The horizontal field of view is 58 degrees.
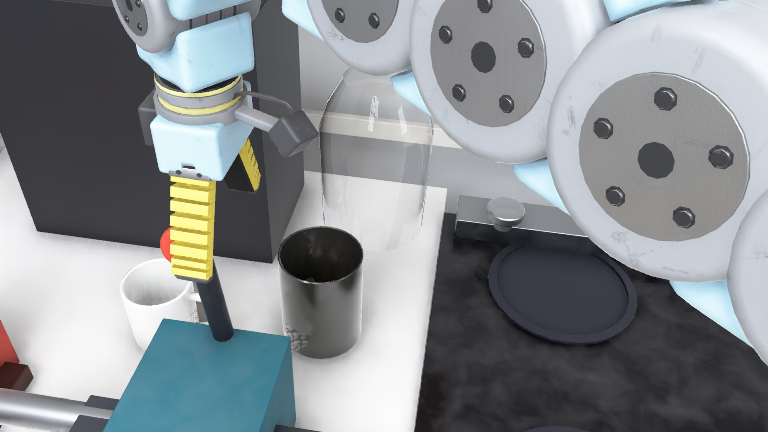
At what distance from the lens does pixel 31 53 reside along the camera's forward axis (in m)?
0.849

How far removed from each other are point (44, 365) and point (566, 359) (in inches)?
26.01

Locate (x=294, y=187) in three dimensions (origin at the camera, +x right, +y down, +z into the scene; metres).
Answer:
(-0.142, -0.045, 1.096)

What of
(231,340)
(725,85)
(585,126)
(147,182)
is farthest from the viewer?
(147,182)

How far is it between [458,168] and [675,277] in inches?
48.78

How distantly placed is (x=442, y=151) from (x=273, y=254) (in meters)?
0.530

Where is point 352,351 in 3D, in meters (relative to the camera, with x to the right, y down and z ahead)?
(-0.041, 0.177, 0.900)

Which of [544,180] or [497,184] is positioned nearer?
[544,180]

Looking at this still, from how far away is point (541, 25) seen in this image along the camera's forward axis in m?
0.215

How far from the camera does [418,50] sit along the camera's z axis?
256mm

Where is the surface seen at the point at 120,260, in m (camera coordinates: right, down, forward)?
(-0.387, 0.065, 1.011)

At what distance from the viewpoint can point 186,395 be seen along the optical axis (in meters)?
0.661

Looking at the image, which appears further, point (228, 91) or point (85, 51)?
point (85, 51)

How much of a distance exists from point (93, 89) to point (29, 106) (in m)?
0.104

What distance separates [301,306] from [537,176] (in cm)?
60.9

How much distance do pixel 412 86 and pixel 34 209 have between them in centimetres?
91.1

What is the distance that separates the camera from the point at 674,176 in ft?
0.649

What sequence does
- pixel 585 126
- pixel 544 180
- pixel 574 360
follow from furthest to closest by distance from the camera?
1. pixel 574 360
2. pixel 544 180
3. pixel 585 126

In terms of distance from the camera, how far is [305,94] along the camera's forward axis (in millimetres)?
1386

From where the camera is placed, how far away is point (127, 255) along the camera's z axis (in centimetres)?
102.0

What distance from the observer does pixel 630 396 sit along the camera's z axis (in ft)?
2.784

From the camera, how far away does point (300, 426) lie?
811mm

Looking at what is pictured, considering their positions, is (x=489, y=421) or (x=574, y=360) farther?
(x=574, y=360)
